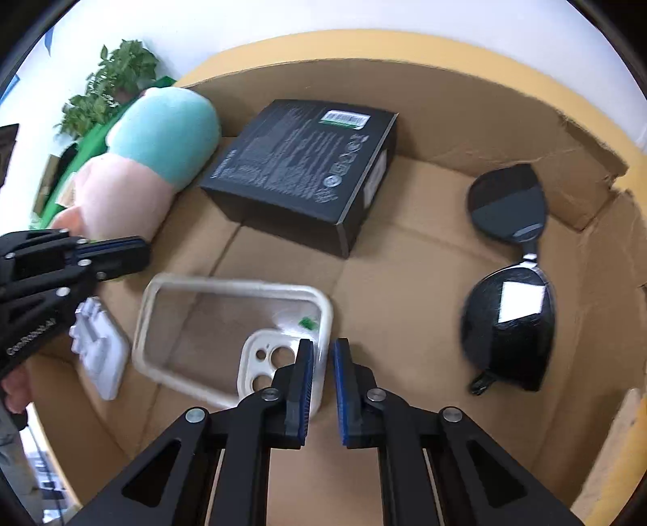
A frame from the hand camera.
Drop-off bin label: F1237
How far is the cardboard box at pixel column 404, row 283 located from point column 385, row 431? It comes to 6.3 cm.
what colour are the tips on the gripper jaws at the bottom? Dark blue
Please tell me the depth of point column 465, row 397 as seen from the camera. Depth: 8.3 cm.
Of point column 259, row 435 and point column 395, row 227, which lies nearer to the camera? Point column 259, row 435 is closer to the camera.
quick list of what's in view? A cardboard box holding sunglasses, a dark printed box, a clear plastic tray and white plastic pieces, with a pink and teal soft item, a green plant and robot grippers around it.
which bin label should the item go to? It should go to the bin labelled F1237.
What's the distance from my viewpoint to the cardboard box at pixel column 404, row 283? 10.5 cm or so.
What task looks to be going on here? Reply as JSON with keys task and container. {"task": "picking items from or placing items into a box", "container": "cardboard box"}
